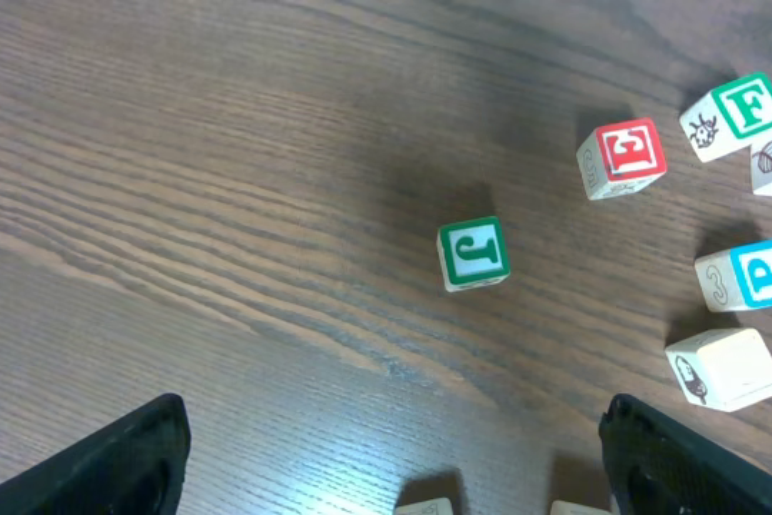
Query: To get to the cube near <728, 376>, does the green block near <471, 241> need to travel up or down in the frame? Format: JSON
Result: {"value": "down"}
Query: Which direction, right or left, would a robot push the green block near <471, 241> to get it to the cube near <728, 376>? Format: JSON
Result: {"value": "right"}
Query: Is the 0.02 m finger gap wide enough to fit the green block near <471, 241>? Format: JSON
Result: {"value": false}
